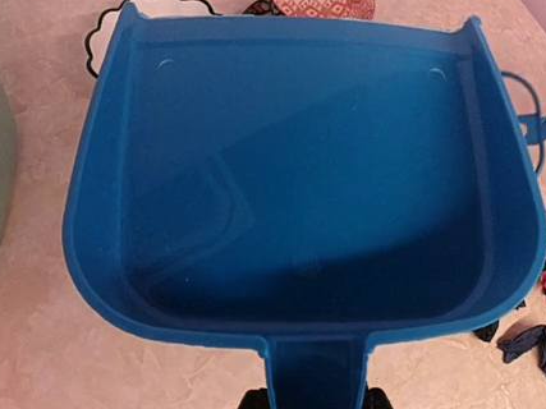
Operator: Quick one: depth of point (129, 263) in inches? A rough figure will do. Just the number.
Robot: 5
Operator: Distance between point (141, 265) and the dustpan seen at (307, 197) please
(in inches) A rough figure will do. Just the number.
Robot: 2
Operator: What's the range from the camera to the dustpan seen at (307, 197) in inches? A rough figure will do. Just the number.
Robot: 5
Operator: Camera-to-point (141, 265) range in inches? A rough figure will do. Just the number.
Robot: 5
